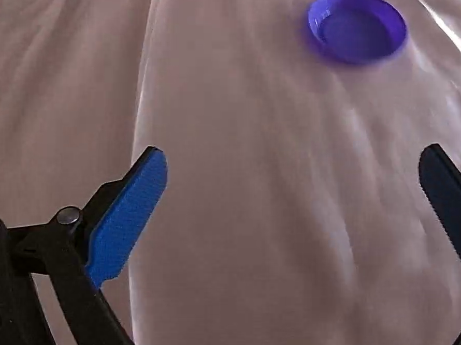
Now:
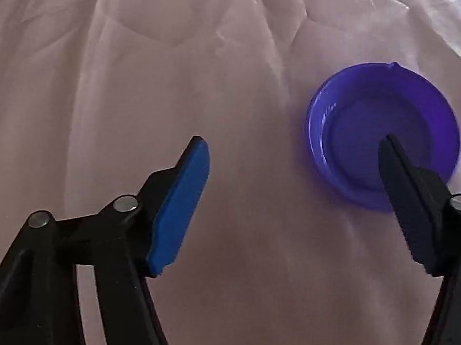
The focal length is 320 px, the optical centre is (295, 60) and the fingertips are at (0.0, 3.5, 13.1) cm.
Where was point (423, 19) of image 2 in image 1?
out of view
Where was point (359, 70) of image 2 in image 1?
out of view
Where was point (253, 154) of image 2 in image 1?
[273, 35]
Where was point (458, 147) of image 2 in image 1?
[405, 37]
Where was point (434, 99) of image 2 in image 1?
[390, 12]
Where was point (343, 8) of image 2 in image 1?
out of view
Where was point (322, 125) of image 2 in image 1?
[317, 23]
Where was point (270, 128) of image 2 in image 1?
[284, 22]
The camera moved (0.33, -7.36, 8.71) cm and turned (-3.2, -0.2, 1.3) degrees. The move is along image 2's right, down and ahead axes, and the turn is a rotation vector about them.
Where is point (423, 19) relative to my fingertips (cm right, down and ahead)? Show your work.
In image 1: out of view, so can't triangulate
Depth by eye ≈ 20.2 cm
Right of the camera ≈ 8.6 cm
Down from the camera ≈ -2.7 cm
Offset = (right, down, depth) − fingertips = (8.6, -2.7, 20.2) − (0.0, 3.5, 13.1) = (8.6, -6.2, 7.1) cm
Between the fingers? no
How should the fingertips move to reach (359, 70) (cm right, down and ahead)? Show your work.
In image 1: out of view, so can't triangulate
Depth by eye ≈ 16.1 cm
Right of the camera = (x − centre x) × depth / focal length = (359 − 295) × 16.1 / 320 = 3.2 cm
Down from the camera = (y − centre y) × depth / focal length = (70 − 60) × 16.1 / 320 = 0.5 cm
Offset = (right, down, depth) − fingertips = (3.2, 0.5, 16.1) − (0.0, 3.5, 13.1) = (3.2, -3.0, 3.0) cm
Between the fingers? no
